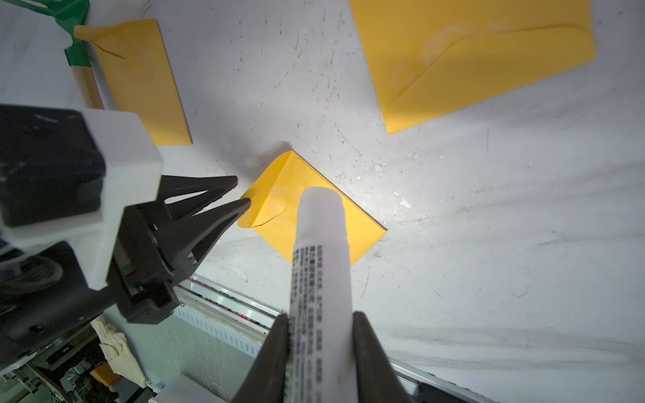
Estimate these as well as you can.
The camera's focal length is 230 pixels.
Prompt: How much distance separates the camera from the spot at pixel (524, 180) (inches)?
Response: The spot at pixel (524, 180) sits about 6.0 in away.

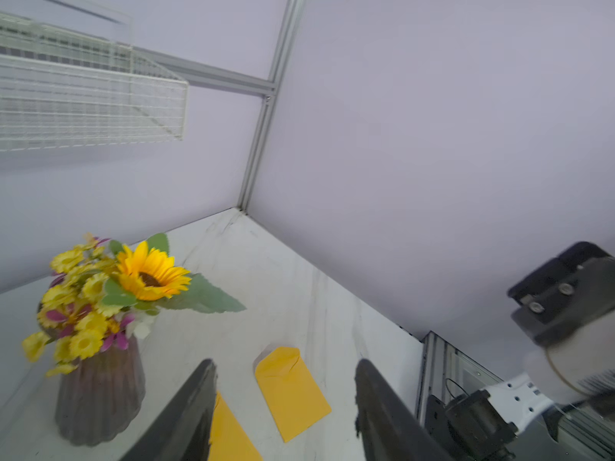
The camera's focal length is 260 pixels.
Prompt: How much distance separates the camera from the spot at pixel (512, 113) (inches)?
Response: The spot at pixel (512, 113) sits about 22.3 in away.

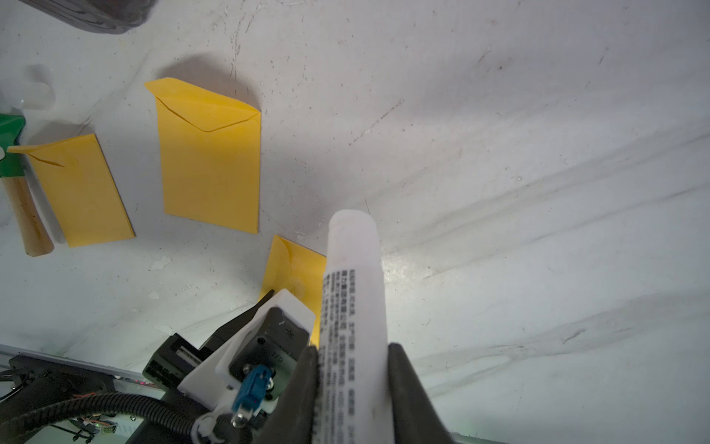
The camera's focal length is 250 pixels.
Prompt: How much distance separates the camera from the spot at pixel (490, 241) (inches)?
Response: The spot at pixel (490, 241) sits about 8.4 in away.

